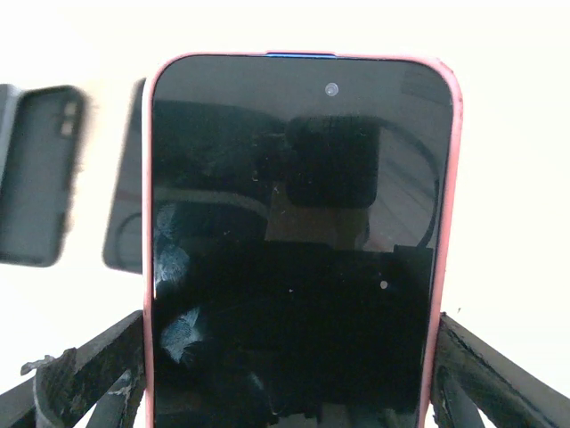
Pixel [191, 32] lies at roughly 27.6 cm from the camera.
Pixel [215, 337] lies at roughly 8.8 cm from the camera.
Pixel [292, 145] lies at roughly 8.1 cm from the camera.
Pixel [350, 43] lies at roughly 23.5 cm from the camera.
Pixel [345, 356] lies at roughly 8.5 cm from the camera.
